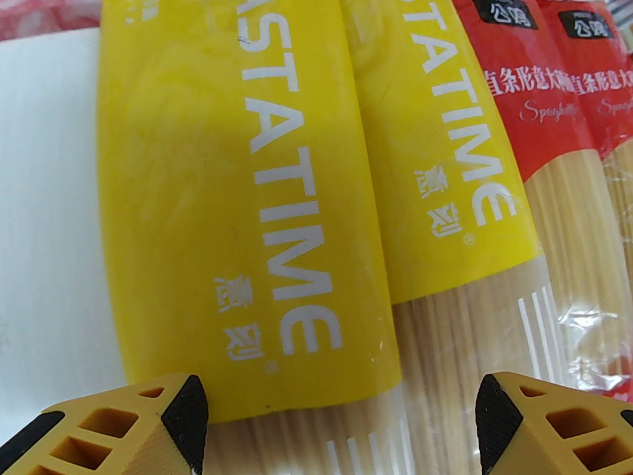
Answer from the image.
### whats the distance gripper tips -> the red spaghetti pack @ (599, 66)
Tell me briefly.
About 0.218 metres straight-line.

